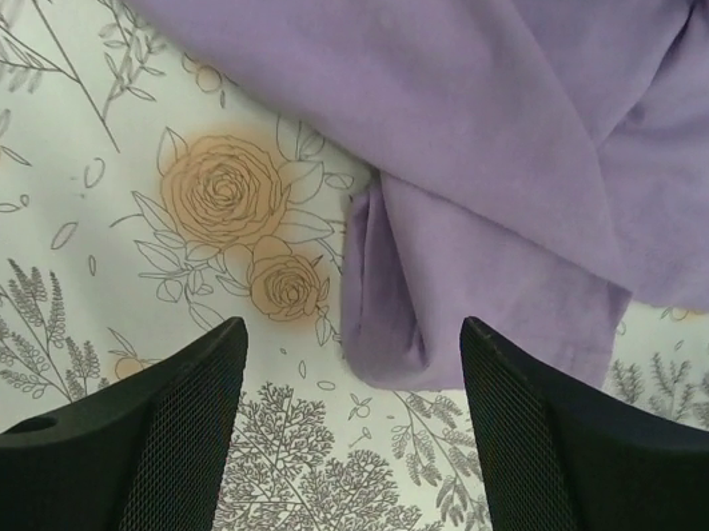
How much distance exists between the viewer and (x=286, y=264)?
0.19 meters

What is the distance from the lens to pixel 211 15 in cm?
16.4

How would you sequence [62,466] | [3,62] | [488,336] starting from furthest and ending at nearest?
1. [3,62]
2. [488,336]
3. [62,466]

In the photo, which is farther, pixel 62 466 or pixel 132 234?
pixel 132 234

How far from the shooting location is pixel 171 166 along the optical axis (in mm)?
177

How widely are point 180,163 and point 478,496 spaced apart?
0.633 ft

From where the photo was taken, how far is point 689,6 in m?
0.18

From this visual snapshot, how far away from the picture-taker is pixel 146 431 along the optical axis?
8.1 cm

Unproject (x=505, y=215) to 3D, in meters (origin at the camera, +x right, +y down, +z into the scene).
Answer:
(0.058, -0.019, 0.200)

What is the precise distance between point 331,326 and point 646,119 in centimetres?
14.3

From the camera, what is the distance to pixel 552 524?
8.1cm

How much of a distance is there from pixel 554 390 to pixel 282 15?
0.14m

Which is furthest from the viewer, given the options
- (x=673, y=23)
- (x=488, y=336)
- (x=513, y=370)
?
(x=673, y=23)

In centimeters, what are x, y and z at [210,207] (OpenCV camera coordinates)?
(-5.0, -2.0, 18.3)

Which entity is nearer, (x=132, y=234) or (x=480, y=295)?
(x=132, y=234)

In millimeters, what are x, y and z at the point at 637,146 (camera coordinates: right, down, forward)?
(109, -46, 199)

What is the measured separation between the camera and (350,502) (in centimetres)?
23.1

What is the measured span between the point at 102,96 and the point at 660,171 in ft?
0.67

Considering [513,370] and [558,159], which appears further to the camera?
[558,159]

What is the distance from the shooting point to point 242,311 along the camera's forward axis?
196 millimetres

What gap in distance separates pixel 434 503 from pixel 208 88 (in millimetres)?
198

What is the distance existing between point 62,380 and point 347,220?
122 mm

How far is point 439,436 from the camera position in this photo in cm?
22.7
